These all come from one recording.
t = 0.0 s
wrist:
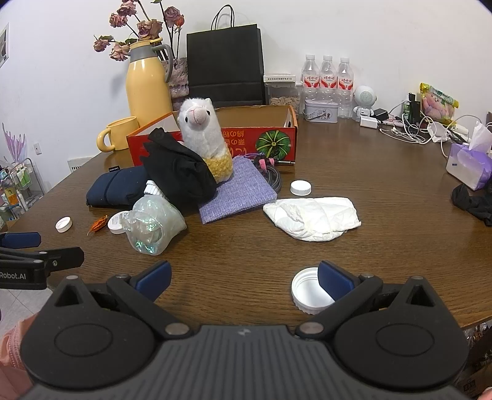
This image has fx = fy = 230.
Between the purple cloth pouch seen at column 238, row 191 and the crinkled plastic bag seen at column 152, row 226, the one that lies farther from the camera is the purple cloth pouch.
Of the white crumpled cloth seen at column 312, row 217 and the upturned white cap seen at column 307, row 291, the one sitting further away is the white crumpled cloth.
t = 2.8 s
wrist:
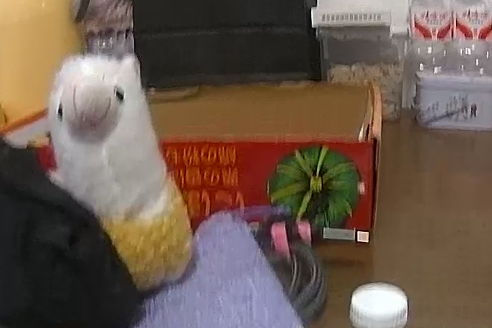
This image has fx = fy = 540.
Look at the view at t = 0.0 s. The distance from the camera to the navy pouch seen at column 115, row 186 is 11.6in.
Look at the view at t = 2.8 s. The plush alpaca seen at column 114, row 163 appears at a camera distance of 9.1in.
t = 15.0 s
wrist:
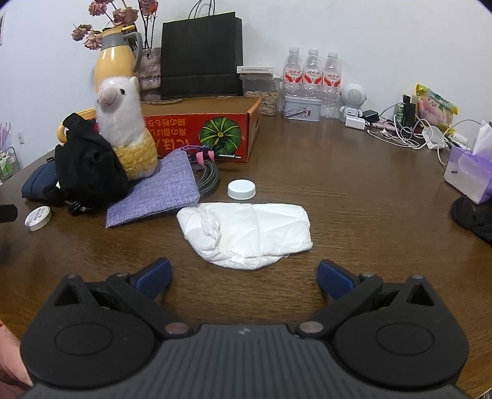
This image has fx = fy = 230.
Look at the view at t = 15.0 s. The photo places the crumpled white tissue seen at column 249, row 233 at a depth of 6.8in.
